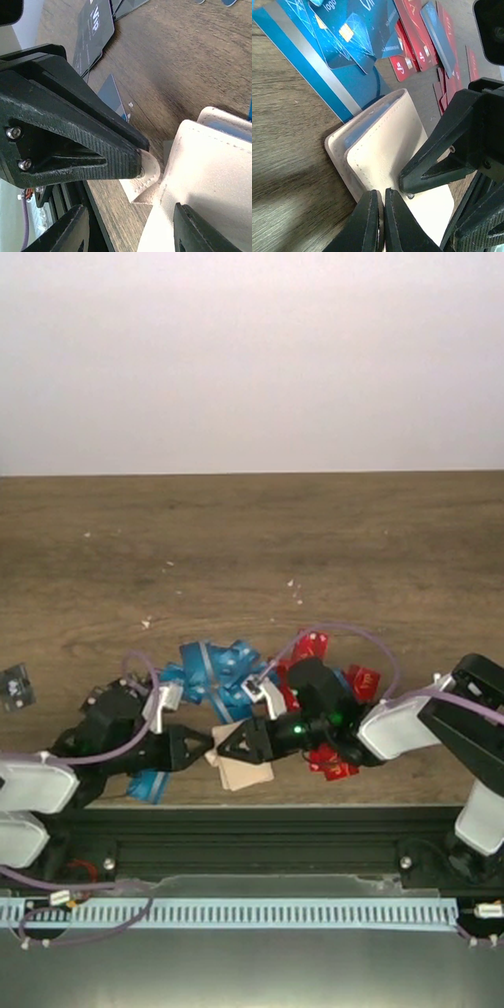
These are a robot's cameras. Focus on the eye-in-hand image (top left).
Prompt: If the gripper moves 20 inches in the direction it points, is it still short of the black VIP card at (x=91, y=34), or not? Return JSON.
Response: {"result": false}

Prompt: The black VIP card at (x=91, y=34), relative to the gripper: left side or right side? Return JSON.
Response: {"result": "left"}

